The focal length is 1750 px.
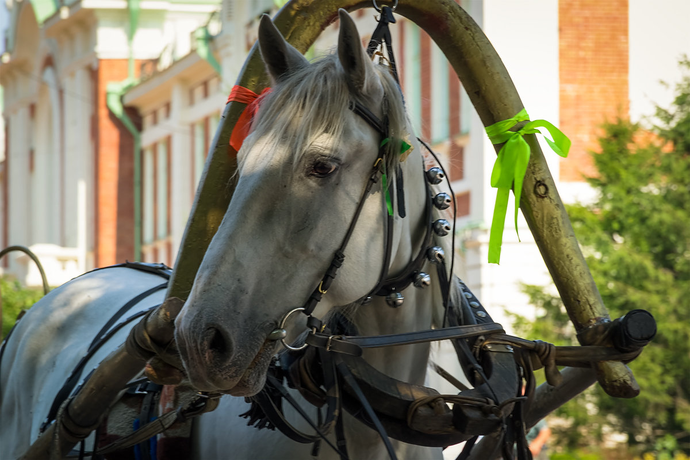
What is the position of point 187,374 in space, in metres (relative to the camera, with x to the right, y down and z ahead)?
(-0.38, 0.35, 4.19)

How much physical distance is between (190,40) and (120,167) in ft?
15.6

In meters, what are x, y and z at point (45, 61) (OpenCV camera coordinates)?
(-8.10, -4.57, 47.35)

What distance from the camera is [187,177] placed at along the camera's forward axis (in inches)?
1400

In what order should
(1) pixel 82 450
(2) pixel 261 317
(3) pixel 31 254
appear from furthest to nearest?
(3) pixel 31 254, (1) pixel 82 450, (2) pixel 261 317

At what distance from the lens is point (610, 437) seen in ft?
59.6

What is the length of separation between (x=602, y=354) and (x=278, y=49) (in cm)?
128

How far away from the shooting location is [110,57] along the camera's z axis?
132 feet

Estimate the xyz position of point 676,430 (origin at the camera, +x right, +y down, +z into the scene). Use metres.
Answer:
(3.16, 1.91, 16.65)

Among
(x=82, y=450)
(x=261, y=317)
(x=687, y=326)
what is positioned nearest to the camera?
(x=261, y=317)

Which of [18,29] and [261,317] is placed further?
[18,29]

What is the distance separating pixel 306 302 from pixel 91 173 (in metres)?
38.5

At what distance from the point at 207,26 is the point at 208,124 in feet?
6.26

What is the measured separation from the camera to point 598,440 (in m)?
17.4

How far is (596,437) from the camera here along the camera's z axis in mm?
17255

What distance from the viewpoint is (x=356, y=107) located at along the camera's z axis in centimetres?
449

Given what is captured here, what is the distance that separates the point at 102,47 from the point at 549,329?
2403 centimetres

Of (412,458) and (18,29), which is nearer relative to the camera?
(412,458)

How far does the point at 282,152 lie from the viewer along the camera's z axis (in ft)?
14.2

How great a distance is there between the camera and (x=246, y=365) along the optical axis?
13.6ft

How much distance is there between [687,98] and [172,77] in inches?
769

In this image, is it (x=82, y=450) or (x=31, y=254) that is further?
(x=31, y=254)

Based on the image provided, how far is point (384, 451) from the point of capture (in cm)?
496
